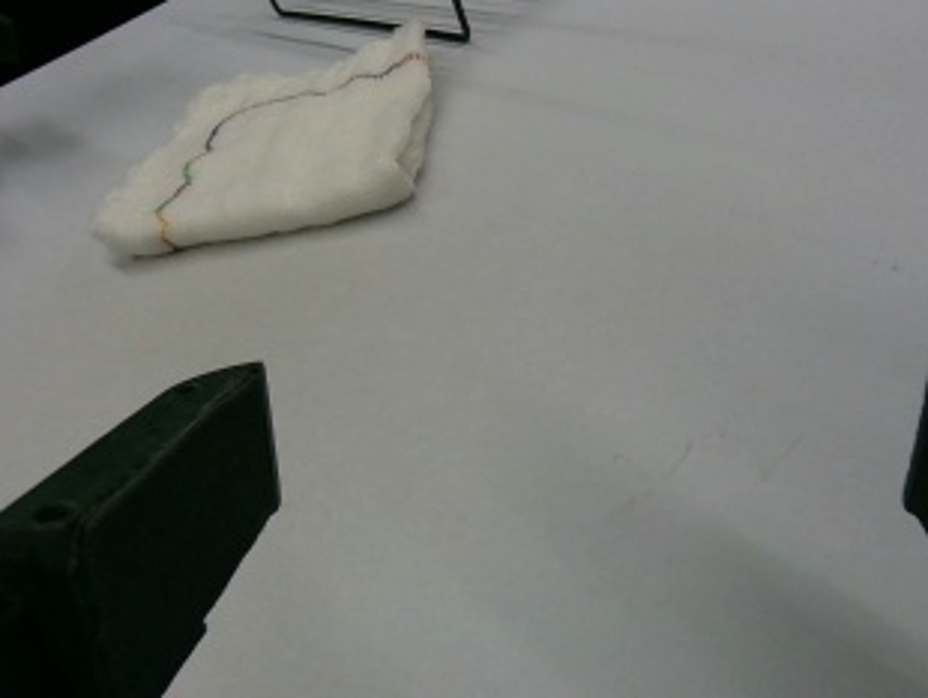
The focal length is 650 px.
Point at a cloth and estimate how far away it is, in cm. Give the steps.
Position in the image: (288, 154)
Edge pixels: (102, 209), (431, 105)
Size in the image = sqrt((431 - 102)^2 + (209 - 105)^2) = 345 px
Actual size ≈ 15.5 cm
Depth = focal length * actual size / size in the image = 650 * 15.5 / 345 = 29.2 cm
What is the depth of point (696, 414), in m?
0.163
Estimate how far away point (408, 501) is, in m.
0.167
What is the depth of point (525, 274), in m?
0.214
